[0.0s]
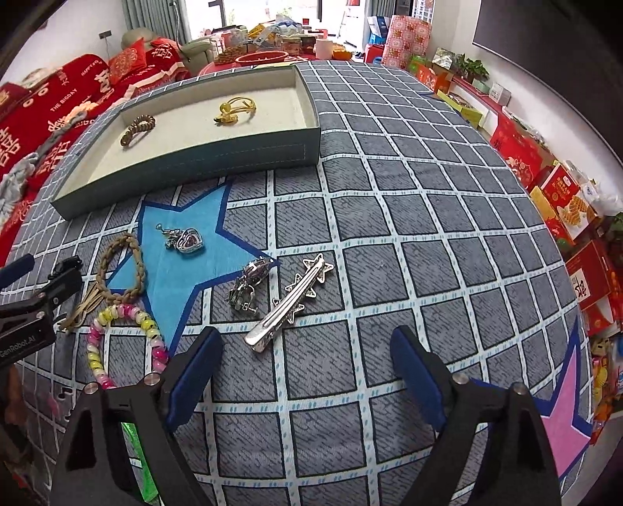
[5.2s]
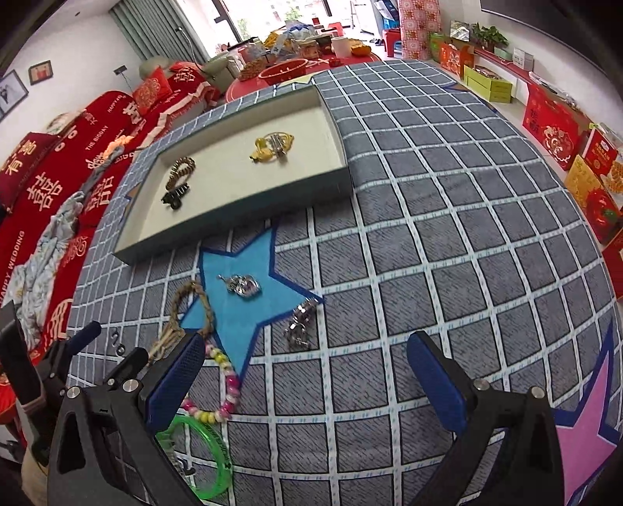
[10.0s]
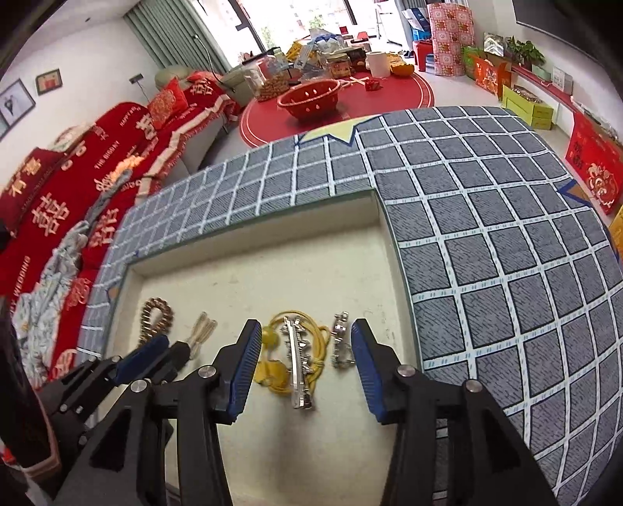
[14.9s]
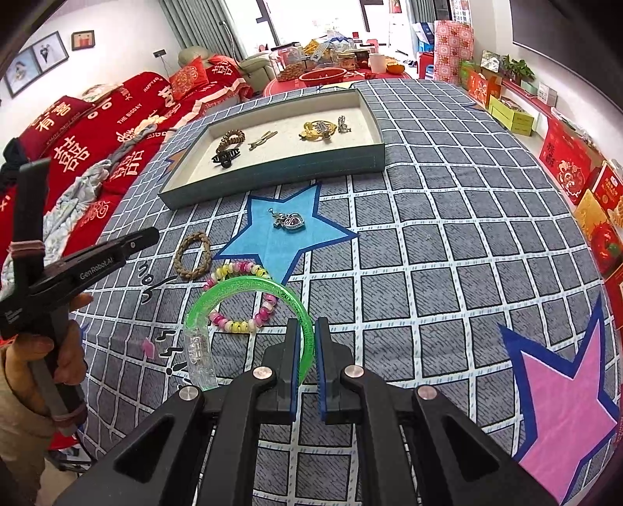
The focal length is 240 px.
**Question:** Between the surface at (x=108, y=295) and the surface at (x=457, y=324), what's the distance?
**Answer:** about 15.6 inches

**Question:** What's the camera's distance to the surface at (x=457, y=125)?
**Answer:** about 10.4 inches

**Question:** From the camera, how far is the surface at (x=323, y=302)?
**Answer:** about 6.9 inches

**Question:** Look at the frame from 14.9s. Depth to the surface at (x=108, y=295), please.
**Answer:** about 9.8 inches

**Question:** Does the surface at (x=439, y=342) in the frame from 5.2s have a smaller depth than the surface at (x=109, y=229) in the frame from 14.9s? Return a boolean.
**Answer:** true

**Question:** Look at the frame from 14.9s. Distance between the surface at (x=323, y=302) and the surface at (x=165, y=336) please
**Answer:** about 6.0 inches

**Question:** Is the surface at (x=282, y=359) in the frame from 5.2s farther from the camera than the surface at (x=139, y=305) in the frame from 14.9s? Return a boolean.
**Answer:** false

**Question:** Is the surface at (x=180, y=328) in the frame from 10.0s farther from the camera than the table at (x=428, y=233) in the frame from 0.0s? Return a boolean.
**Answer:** true

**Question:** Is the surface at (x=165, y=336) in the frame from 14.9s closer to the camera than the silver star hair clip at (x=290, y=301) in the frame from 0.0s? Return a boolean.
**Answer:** false

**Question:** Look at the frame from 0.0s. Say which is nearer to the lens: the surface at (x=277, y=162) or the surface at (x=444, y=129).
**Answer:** the surface at (x=277, y=162)

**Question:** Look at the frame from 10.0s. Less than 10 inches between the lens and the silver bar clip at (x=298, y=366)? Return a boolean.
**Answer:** true

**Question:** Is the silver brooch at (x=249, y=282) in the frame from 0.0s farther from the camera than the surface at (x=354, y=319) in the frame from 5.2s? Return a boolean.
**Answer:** false

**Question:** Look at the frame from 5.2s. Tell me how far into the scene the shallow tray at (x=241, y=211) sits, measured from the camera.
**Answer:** about 7.8 inches

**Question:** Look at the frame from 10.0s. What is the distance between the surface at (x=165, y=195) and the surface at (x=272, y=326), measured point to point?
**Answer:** about 14.2 inches

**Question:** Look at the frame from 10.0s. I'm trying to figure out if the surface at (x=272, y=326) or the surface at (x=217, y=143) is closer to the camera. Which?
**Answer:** the surface at (x=272, y=326)

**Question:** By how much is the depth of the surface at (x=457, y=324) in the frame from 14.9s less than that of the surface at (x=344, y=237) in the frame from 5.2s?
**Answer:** 1.7 inches

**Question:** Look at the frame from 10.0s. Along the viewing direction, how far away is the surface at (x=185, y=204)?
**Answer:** about 12.5 inches

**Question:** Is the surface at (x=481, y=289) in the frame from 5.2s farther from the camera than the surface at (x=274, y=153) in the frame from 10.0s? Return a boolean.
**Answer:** false

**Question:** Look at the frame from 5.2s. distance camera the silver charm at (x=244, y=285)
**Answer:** about 7.3 inches

